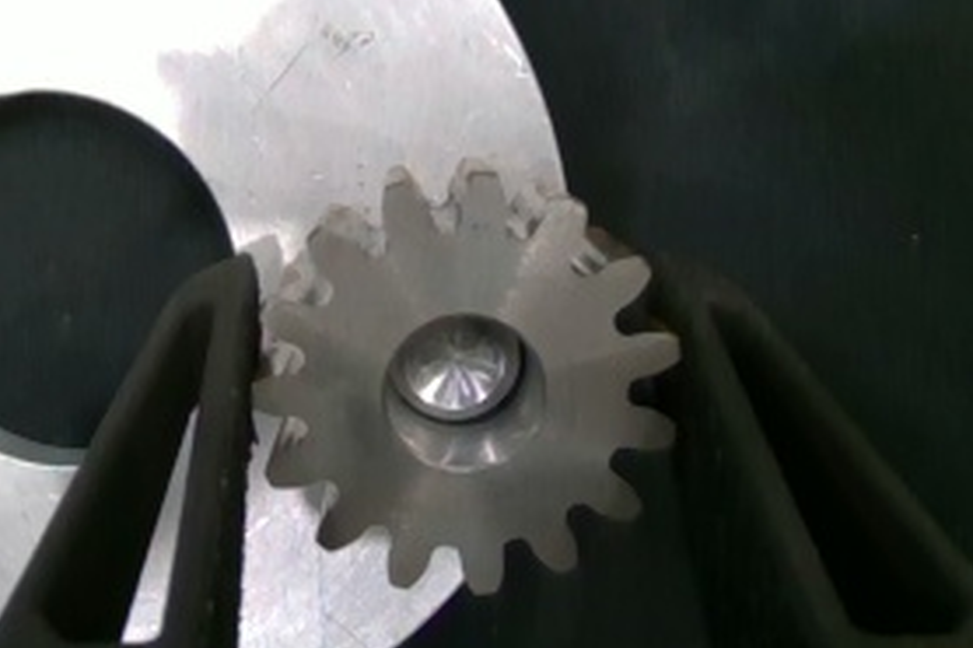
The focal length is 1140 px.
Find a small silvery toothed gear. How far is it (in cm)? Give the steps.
Location: (456, 366)
Edges: (458, 554), (476, 169)
Size in pixels = sqrt((476 - 458)**2 + (554 - 169)**2) = 385 px
Real size ~ 3.7 cm
Depth = focal length * real size / size in pixels = 1140 * 3.7 / 385 = 11.0 cm
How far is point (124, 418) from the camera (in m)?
0.095
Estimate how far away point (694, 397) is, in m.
0.102
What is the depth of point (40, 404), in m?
0.165
